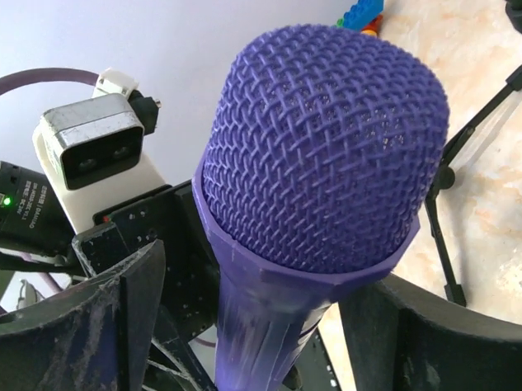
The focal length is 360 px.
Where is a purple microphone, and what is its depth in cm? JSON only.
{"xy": [312, 179], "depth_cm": 5.4}
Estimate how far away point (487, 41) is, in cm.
35.4
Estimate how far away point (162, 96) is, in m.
0.69
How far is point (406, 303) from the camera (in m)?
0.09
